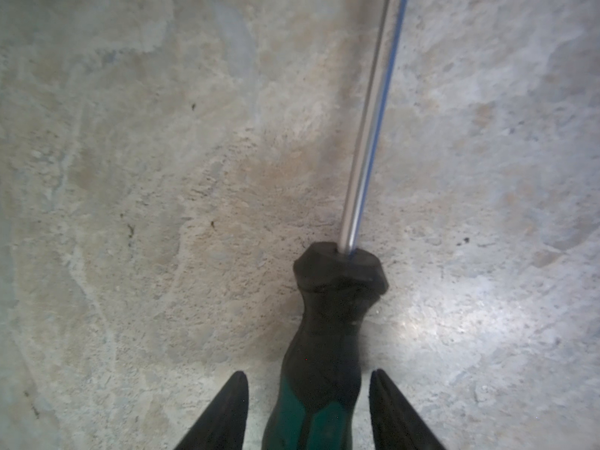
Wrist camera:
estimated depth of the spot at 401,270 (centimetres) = 8.7
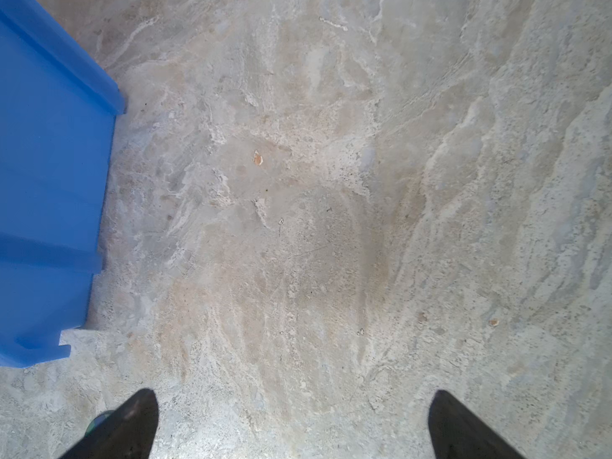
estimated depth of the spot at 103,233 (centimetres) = 23.0
